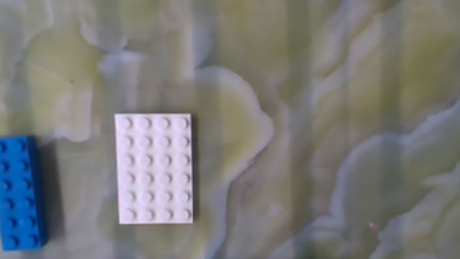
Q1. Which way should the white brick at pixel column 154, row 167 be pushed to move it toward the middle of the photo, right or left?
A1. Right

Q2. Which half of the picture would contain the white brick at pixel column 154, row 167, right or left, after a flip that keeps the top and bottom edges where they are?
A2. Right

